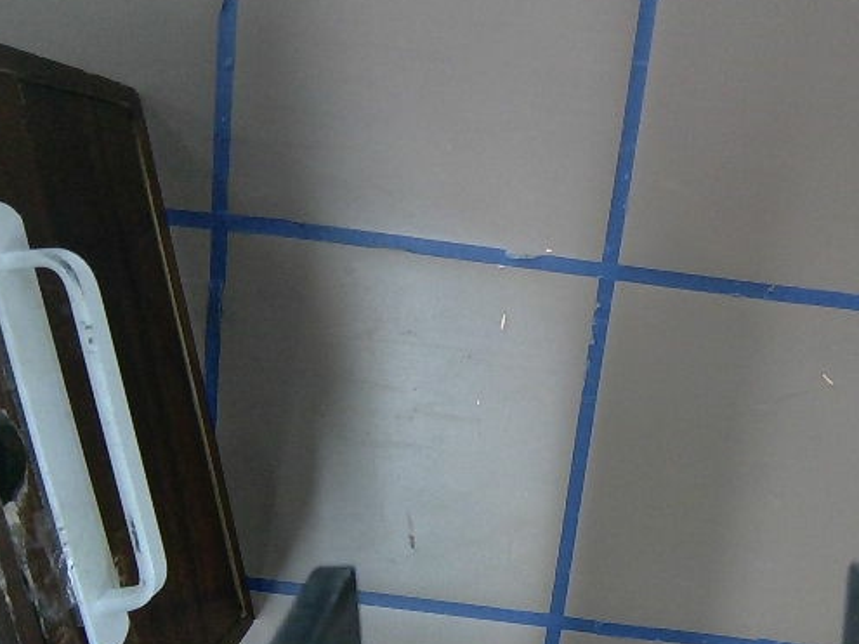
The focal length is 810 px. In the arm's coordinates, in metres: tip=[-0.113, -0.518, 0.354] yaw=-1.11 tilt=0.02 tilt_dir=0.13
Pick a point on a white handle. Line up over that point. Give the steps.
White handle: at (9, 256)
Where the gripper would land: (570, 342)
Error right in the picture ≈ -0.233 m
Error up in the picture ≈ 0.061 m
Picture right, in the arm's axes = (cos(yaw), sin(yaw)) = (cos(-1.11), sin(-1.11)) = (0.445, -0.896)
Picture up, in the arm's axes = (-sin(yaw), cos(yaw)) = (0.896, 0.445)
Move = error right * picture right + error up * picture up = -0.233 * (0.445, -0.896) + 0.061 * (0.896, 0.445) = (-0.049, 0.236) m
New position = tip + move = (-0.113, -0.518) + (-0.049, 0.236) = (-0.162, -0.282) m
Length of the move = sqrt((-0.049)^2 + 0.236^2) = 0.241 m
Already lined up (within 0.02 m)? 0.241 >= 0.02, so no
